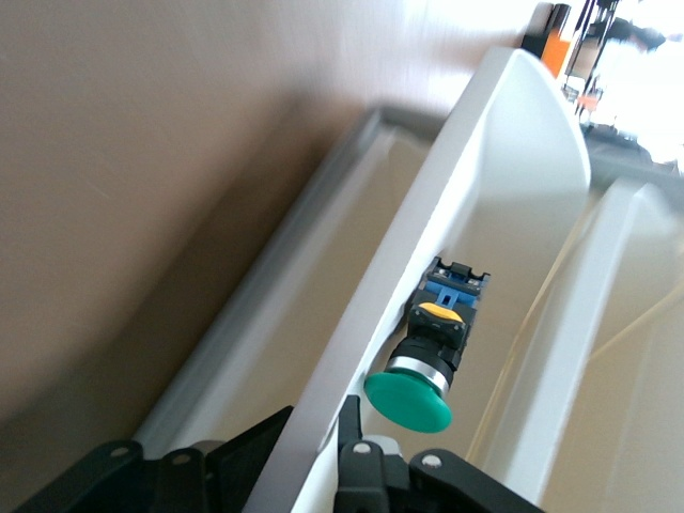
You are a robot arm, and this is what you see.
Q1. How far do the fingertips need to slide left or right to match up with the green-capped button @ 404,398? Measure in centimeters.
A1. 3.4 to the right

